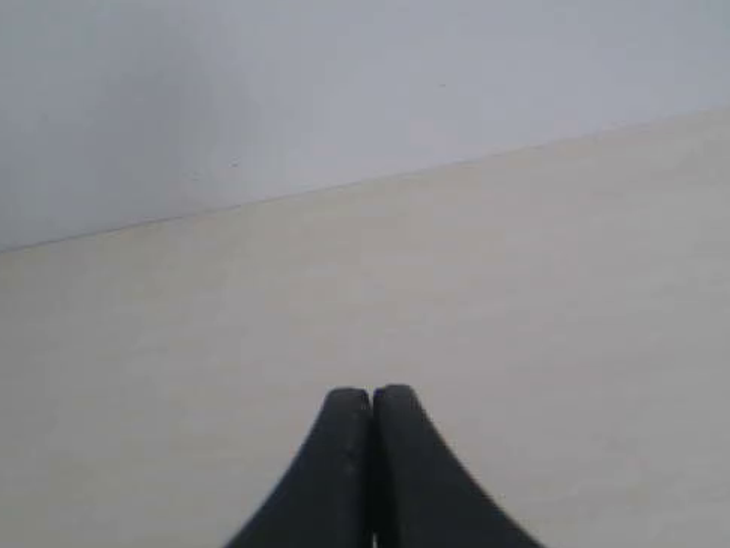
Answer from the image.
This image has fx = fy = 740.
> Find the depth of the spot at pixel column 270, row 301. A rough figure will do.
about 56 centimeters
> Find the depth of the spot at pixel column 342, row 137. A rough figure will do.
about 68 centimeters
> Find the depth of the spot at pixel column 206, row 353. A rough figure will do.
about 52 centimeters
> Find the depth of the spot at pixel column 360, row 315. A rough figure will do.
about 52 centimeters
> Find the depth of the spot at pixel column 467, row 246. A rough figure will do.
about 57 centimeters
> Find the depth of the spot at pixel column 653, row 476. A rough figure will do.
about 35 centimeters
